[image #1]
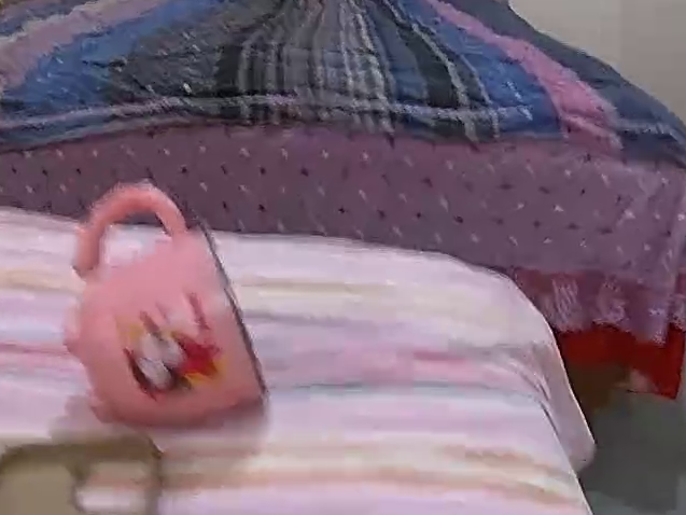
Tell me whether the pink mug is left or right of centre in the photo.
left
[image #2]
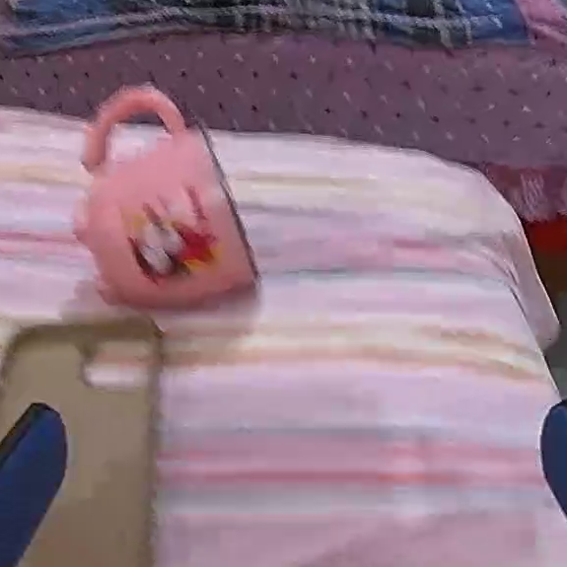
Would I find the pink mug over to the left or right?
left
